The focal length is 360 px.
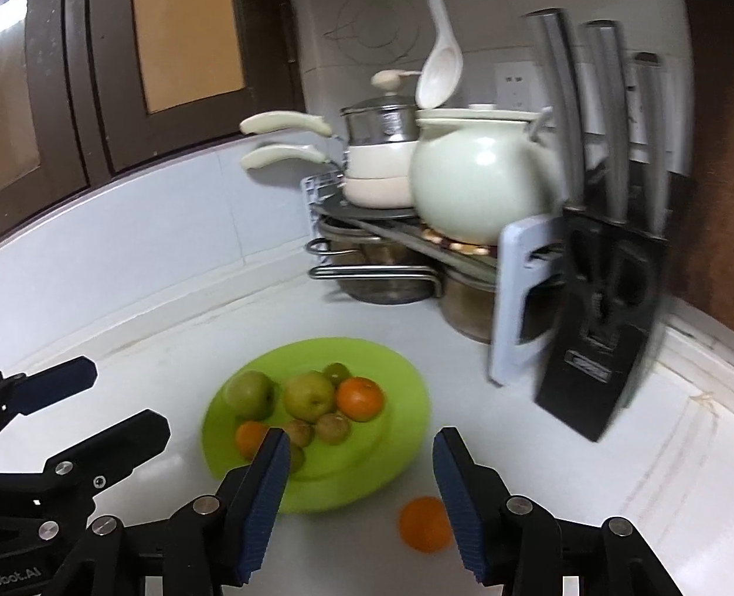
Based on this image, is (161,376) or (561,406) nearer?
(561,406)

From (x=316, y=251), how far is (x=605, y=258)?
13.42 inches

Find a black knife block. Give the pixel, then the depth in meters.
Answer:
[605,311], 0.229 meters

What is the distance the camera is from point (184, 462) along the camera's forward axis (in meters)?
0.29

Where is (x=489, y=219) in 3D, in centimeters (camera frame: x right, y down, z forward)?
(10.6, -7.0, 29.7)

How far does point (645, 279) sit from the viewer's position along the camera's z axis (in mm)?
174

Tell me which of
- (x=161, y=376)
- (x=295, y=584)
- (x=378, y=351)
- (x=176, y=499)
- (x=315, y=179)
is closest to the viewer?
(x=295, y=584)

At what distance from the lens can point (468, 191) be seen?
0.960 ft

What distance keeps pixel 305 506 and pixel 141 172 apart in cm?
51.9

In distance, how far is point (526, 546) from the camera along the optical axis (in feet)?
0.19

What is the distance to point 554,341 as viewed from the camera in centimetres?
28.7

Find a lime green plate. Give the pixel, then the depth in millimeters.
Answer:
(391,404), 328 millimeters

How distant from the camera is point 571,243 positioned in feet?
0.74

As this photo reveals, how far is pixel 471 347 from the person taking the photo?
0.41m

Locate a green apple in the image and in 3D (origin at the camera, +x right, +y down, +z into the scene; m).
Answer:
[309, 393], at (-0.050, 0.083, 0.307)

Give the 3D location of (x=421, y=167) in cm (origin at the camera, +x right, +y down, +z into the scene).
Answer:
(5.1, -12.4, 32.4)

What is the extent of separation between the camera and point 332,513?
0.802ft

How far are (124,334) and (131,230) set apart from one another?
0.550 ft

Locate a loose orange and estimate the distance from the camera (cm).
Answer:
(425,523), 19.9 cm

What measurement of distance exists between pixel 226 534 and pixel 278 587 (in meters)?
0.20
